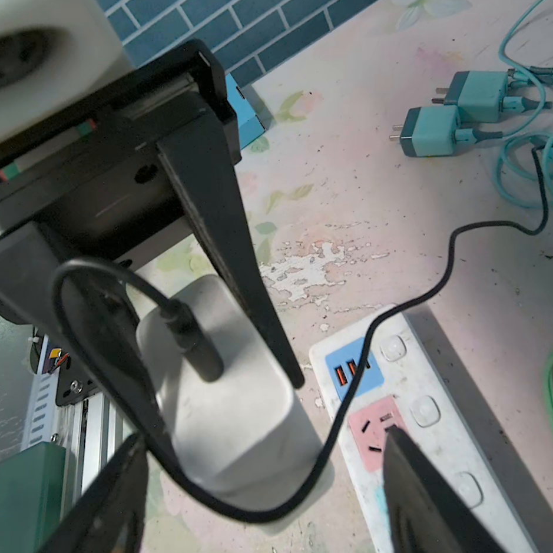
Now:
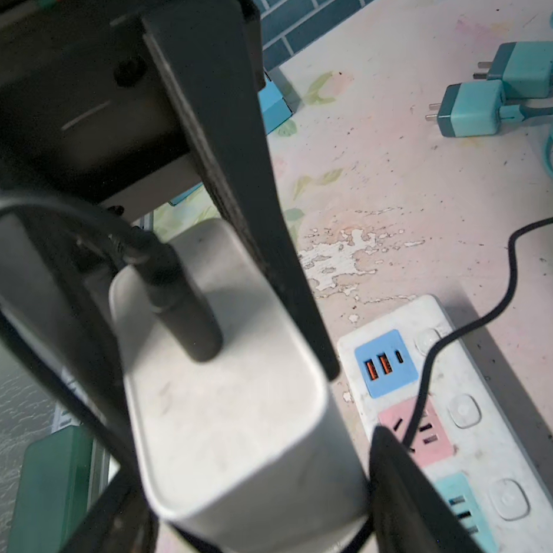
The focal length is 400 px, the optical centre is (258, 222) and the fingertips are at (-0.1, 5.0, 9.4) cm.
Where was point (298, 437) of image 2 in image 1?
[275, 425]
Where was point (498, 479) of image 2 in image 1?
[456, 472]
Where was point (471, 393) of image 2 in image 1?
[431, 394]
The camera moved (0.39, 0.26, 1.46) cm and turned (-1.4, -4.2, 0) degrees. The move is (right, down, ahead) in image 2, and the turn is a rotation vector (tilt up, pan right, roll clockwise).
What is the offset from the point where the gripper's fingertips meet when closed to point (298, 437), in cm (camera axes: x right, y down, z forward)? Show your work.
Same point in image 1: (275, 425)
Lens distortion: small, but non-square pixels can throw off triangulation
Estimated depth ≈ 5.8 cm
Right of the camera ≈ 0.6 cm
Down from the camera ≈ 2.9 cm
From the fingertips = (right, down, depth) − fingertips = (0.6, 2.9, 5.8) − (-0.1, 5.0, 9.4) = (0.7, -2.1, -3.6) cm
Is that point where the fingertips would close? no
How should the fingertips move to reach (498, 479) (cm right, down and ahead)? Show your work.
Same point in image 1: (456, 472)
Lens distortion: small, but non-square pixels can throw off triangulation
Estimated depth ≈ 20.9 cm
Right of the camera ≈ 12.6 cm
Down from the camera ≈ 12.6 cm
From the fingertips = (right, down, depth) − fingertips = (12.6, 12.6, 20.9) − (-0.1, 5.0, 9.4) = (12.7, 7.6, 11.5) cm
Is that point where the fingertips would close? no
